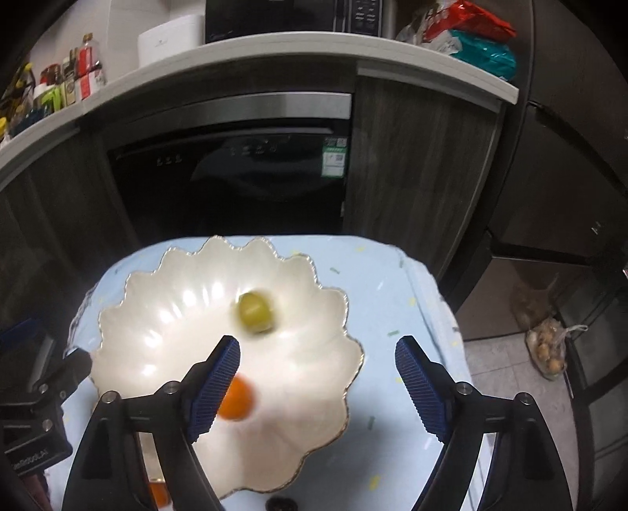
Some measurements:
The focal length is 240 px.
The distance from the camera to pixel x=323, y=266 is 35 cm.
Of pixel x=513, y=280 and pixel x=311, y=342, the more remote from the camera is pixel x=513, y=280.
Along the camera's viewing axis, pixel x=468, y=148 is 39 cm out.
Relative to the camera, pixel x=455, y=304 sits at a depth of 61 cm.
